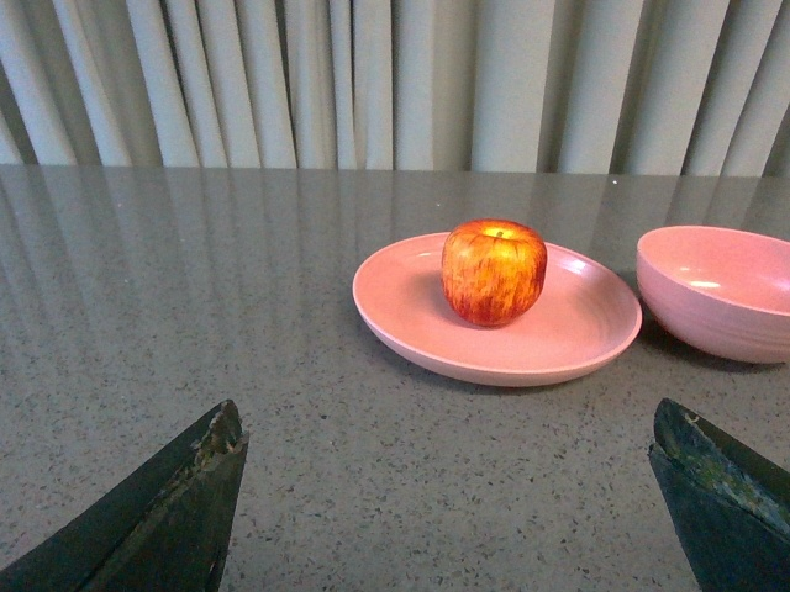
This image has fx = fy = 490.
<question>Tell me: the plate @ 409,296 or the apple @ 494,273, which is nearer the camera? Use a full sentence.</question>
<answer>The plate @ 409,296 and the apple @ 494,273 differ in depth, and the closer of them is the apple.</answer>
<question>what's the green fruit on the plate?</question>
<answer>It's not green, it's a red and yellow apple.</answer>
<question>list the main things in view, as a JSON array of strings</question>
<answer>["apple", "pink plate", "pink bowl", "speckled grey tabletop", "pale vertical curtain or blinds", "two dark gripper fingers"]</answer>
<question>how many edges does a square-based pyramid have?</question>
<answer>8 edges</answer>
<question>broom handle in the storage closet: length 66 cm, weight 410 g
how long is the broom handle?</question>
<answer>The broom handle is 66 cm long.</answer>
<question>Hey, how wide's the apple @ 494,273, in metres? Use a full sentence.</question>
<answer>From the image, the width of the apple @ 494,273 is estimated at 0.066m.</answer>
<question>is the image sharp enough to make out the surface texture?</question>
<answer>Yes, it's reasonably sharp and the speckles on the tabletop show clearly.</answer>
